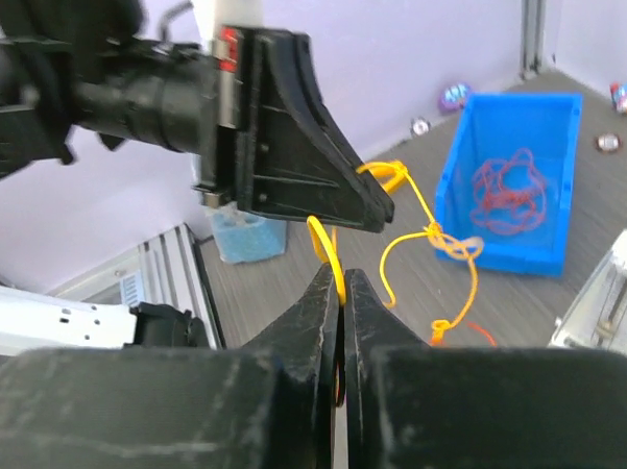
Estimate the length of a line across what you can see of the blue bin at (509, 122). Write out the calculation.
True span ≈ 14.8 cm
Opposite edges: (443, 172), (572, 186)
Span in pixels = √((572 - 443)² + (186 - 172)²) = 130 px
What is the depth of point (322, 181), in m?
0.256
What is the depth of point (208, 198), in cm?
24.4
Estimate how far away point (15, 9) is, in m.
0.228
